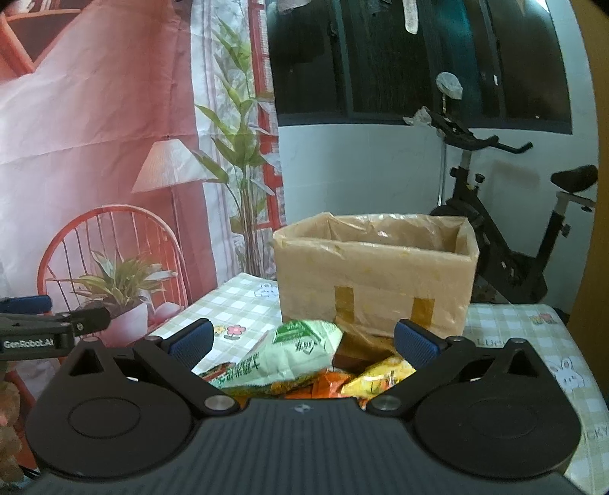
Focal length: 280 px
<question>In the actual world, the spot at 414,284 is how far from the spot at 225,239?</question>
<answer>639 millimetres.</answer>
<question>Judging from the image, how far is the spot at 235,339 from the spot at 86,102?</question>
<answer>603 millimetres.</answer>
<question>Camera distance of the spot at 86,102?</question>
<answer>399 millimetres.</answer>
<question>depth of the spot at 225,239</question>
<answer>843 millimetres.</answer>
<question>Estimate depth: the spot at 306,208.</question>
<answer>1411 millimetres.</answer>
